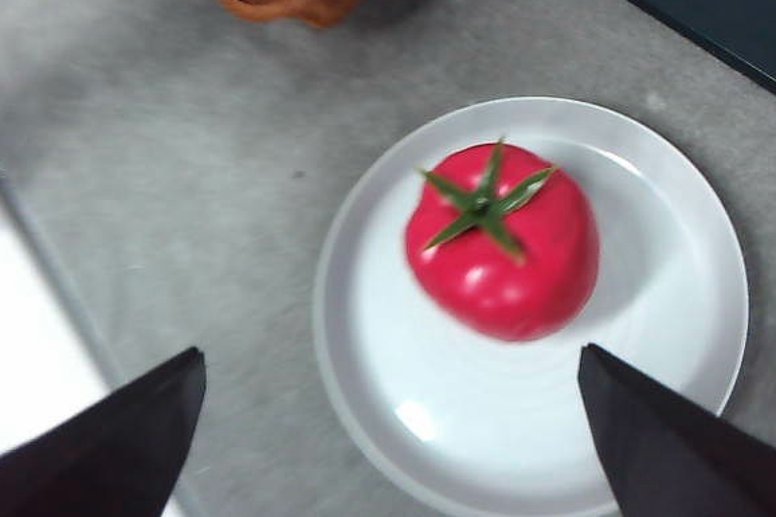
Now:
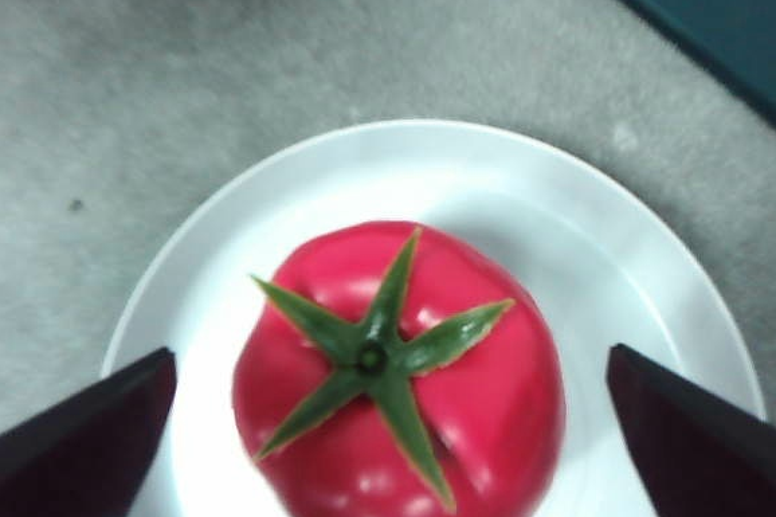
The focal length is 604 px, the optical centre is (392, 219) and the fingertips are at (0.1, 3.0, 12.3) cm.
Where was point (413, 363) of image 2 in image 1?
[504, 208]
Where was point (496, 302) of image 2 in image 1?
[546, 169]
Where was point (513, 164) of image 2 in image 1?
[577, 121]
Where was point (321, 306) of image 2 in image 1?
[452, 183]
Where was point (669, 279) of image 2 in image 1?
[682, 187]
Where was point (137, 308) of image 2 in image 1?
[342, 223]
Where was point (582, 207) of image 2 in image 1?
[625, 147]
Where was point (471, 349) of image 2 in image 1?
[534, 196]
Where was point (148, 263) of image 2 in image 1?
[345, 198]
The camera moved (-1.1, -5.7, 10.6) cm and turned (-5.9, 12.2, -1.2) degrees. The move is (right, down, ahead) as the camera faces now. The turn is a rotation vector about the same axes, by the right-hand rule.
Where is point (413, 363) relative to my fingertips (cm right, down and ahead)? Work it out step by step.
In image 1: (504, 208)
Lens distortion: small
Corrected for the turn = (504, 208) rotated by (5.9, -12.2, 1.2) degrees = (375, 147)
Parallax in y = 147 - 363 = -216 px
Pixels from centre = 147 - 219 = -72 px
Depth = (focal length * move down - pixels from centre * move ahead) / parallax = (604 * (-5.7) - (-72) * 10.6) / (-216) = (-3442.8 - (-763.2)) / (-216) = -2679.6 / (-216) = 12.4 cm
Right of the camera = (x - centre x) * depth / focal length = (413 - 392) * 12.4 / 604 = 0.4 cm
Down from the camera = (y - centre y) * depth / focal length = (363 - 219) * 12.4 / 604 = 3.0 cm
From the fingertips = (right, down, depth) - fingertips = (0.4, 3.0, 12.4) - (0.1, 3.0, 12.3) = (0.3, 0.0, 0.1) cm
Would the fingertips close on that exact spot? yes
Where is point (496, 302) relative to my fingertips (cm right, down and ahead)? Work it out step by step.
In image 1: (546, 169)
Lens distortion: small
Corrected for the turn = (546, 169) rotated by (5.9, -12.2, 1.2) degrees = (417, 110)
Parallax in y = 110 - 302 = -192 px
Pixels from centre = 110 - 219 = -109 px
Depth = (focal length * move down - pixels from centre * move ahead) / parallax = (604 * (-5.7) - (-109) * 10.6) / (-192) = (-3442.8 - (-1155.4)) / (-192) = -2287.4 / (-192) = 11.9 cm
Right of the camera = (x - centre x) * depth / focal length = (496 - 392) * 11.9 / 604 = 2.0 cm
Down from the camera = (y - centre y) * depth / focal length = (302 - 219) * 11.9 / 604 = 1.6 cm
From the fingertips = (right, down, depth) - fingertips = (2.0, 1.6, 11.9) - (0.1, 3.0, 12.3) = (1.9, -1.4, -0.4) cm
Would the fingertips close on that exact spot? maybe
